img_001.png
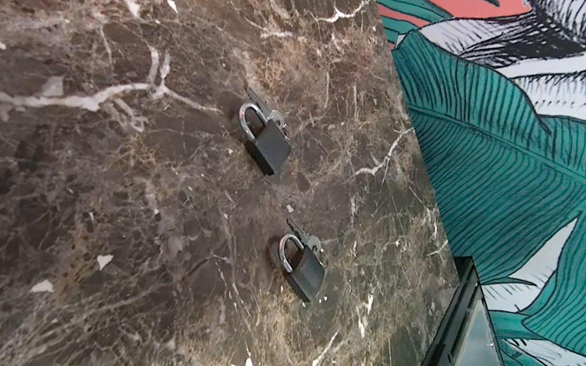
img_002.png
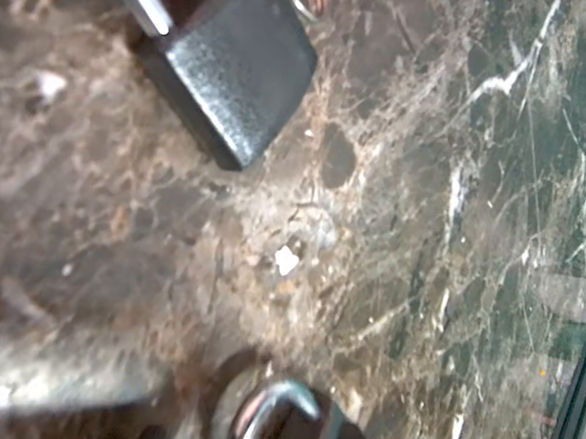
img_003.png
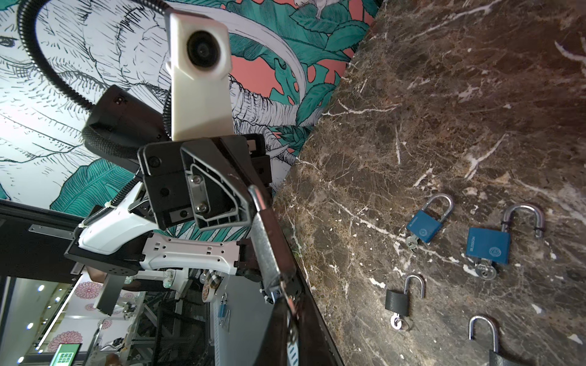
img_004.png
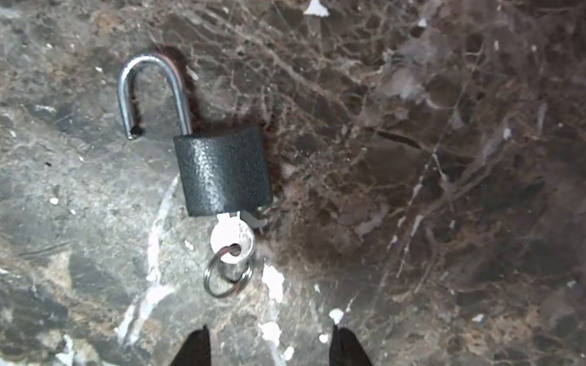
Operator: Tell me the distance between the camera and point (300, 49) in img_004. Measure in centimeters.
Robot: 12.7 cm.
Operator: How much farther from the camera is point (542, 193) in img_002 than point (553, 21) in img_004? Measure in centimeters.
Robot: 15.7 cm.
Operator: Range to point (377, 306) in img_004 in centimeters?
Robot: 15.0 cm.
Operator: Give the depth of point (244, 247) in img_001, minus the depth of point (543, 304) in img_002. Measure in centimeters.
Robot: -4.3 cm.
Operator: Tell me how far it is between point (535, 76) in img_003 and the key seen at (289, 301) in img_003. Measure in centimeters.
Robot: 42.3 cm.
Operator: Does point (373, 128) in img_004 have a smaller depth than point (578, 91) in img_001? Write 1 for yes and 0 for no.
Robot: 1
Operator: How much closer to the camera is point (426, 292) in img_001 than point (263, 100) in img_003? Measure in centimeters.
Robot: 19.3 cm.
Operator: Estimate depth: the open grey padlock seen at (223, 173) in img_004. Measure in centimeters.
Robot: 12.5 cm.
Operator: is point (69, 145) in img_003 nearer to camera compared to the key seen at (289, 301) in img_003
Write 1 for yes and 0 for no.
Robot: 0
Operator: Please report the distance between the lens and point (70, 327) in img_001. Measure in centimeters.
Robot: 17.4 cm.
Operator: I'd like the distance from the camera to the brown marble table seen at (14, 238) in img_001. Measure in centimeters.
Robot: 16.7 cm.
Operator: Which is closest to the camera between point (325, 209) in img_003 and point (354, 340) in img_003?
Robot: Point (354, 340) in img_003.
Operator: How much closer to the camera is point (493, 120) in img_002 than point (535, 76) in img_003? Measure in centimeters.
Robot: 5.2 cm.
